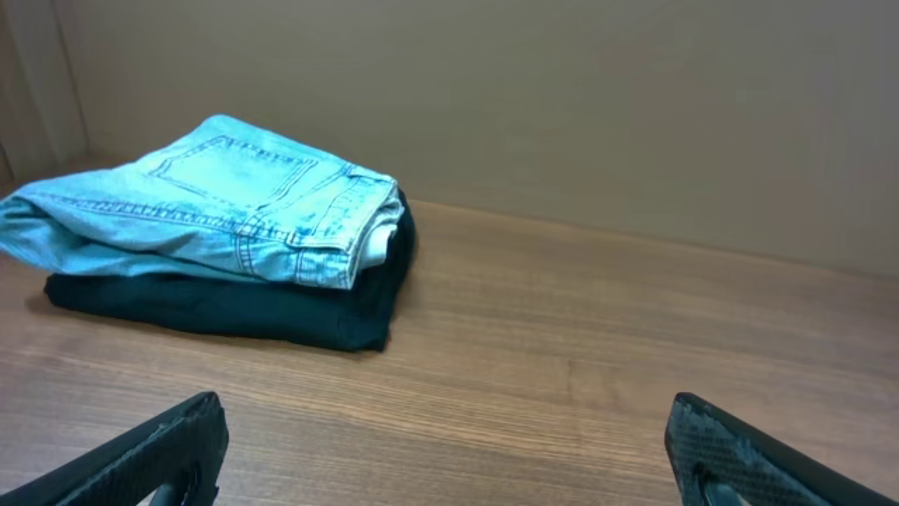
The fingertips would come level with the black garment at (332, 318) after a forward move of 21.9 cm.
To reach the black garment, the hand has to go left.
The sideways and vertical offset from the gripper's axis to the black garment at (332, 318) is 9.0 cm to the left and 12.4 cm down.
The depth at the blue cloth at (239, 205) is 37.8 cm.
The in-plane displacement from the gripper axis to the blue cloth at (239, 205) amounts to 17.5 cm to the left and 5.8 cm down.
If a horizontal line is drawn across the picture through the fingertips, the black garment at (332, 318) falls above it.
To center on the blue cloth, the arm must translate left.
